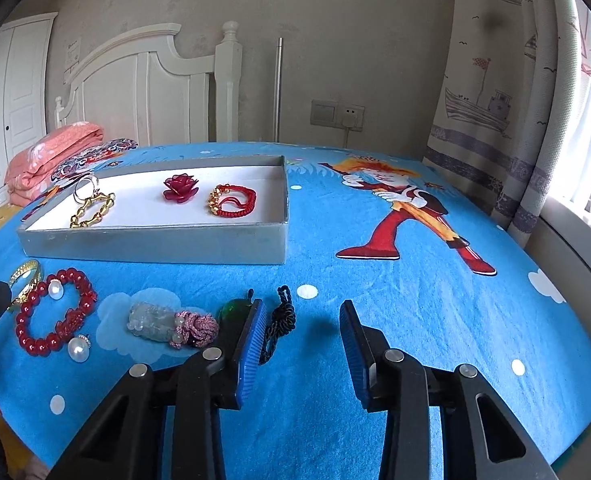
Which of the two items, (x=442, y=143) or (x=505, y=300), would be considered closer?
(x=505, y=300)

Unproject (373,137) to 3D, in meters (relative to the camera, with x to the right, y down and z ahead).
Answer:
(0.260, -0.344, 0.758)

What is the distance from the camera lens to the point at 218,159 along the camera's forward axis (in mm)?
290

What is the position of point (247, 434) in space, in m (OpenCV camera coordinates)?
(-0.020, 0.078, 0.076)

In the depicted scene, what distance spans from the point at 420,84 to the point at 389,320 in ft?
2.67

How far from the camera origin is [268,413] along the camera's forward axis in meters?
0.09

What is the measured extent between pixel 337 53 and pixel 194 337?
867 millimetres

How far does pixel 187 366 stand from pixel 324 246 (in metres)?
0.14

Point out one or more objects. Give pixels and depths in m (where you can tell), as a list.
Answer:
- red cord bracelet [232, 200]
- black cord [280, 324]
- grey tray [154, 243]: 0.152 m
- pale carved charm [150, 317]: 0.110 m

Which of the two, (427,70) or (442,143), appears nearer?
(442,143)

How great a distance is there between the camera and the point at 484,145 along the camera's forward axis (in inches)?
15.07

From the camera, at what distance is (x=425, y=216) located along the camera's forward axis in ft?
0.84

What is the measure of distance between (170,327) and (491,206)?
58.3 cm

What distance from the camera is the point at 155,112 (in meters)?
0.84

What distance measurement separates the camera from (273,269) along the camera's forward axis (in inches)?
6.55

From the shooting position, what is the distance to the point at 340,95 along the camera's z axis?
0.71 m

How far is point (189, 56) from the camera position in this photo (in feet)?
2.39

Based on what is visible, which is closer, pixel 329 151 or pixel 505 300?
pixel 505 300
